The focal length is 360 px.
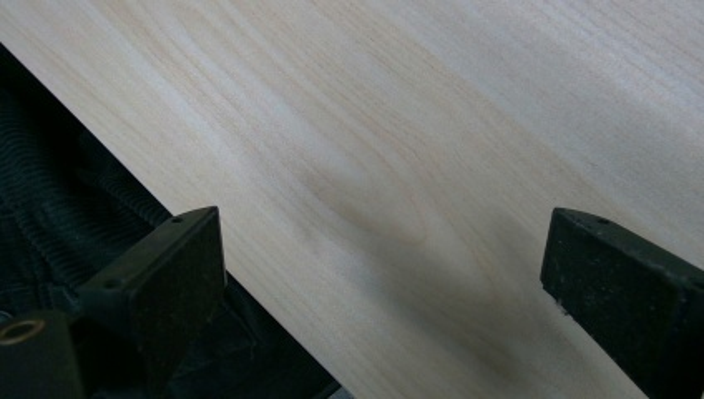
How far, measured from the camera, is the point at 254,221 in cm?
13.8

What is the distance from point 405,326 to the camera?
0.417ft

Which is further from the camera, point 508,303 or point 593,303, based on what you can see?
point 508,303

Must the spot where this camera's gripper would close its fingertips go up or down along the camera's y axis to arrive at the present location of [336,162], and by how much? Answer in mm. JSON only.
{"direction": "up", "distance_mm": 20}

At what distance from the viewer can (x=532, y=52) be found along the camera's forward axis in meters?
0.108

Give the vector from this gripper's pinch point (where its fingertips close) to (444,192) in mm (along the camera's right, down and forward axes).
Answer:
(22, -9, 7)

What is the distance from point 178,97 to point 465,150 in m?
0.110

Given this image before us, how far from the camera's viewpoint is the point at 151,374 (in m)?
0.062

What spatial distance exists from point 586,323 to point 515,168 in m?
0.051

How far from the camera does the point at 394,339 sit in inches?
5.06

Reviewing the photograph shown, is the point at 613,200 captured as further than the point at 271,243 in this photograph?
No

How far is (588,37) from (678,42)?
0.86 inches

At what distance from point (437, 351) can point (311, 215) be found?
6.5 centimetres

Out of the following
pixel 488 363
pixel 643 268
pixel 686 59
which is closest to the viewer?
pixel 643 268

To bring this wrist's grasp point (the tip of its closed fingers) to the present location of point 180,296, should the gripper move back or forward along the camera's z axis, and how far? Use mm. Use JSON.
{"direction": "back", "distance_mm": 41}

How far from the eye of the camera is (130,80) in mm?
146

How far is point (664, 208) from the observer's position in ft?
0.340

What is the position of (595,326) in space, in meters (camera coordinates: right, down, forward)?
(0.051, 0.027, 0.075)

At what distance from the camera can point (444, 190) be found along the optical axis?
11.9 cm

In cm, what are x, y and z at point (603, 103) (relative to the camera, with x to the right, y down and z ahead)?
(7.4, -2.8, 10.5)

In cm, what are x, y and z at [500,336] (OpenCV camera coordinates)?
(4.9, 4.6, 11.9)

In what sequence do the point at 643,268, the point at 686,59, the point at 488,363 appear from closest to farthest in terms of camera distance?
the point at 643,268 → the point at 686,59 → the point at 488,363

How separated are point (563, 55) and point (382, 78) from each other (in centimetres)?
5.4

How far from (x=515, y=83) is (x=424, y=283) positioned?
70 mm

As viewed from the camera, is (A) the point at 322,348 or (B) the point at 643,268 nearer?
(B) the point at 643,268

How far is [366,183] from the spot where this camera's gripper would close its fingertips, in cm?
1.8

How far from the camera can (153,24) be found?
0.462 feet
